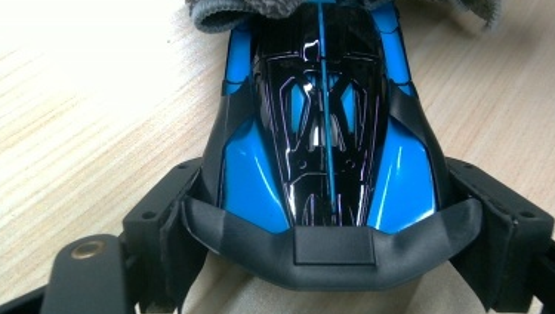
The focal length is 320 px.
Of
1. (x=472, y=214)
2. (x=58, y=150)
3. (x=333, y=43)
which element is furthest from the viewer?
(x=58, y=150)

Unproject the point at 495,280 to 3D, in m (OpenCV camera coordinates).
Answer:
(0.043, 0.025, 0.062)

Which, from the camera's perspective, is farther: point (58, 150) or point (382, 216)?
point (58, 150)

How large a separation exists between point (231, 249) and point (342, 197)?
2.6cm

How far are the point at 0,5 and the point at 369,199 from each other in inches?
7.96

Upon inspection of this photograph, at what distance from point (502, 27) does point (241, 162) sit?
0.506ft

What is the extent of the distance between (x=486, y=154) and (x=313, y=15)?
8.2 cm

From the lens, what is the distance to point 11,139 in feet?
0.40

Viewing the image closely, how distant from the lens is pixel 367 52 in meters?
0.09

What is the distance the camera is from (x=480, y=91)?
0.13 m

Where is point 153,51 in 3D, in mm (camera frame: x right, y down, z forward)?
(-56, -48, 145)

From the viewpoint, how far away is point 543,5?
0.16 metres

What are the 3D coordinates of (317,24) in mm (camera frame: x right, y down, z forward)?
(11, -36, 87)

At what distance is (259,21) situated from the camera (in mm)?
98

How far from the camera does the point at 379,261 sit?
0.192 ft

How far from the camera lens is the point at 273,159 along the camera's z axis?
75mm

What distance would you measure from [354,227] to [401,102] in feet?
0.12

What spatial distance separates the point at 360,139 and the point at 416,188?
0.02 meters

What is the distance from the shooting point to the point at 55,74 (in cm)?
13.9

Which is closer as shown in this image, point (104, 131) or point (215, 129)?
point (215, 129)

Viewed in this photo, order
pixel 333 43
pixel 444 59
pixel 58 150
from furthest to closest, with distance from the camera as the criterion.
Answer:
pixel 444 59 → pixel 58 150 → pixel 333 43

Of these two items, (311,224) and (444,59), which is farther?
(444,59)

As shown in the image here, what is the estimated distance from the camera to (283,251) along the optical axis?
60mm
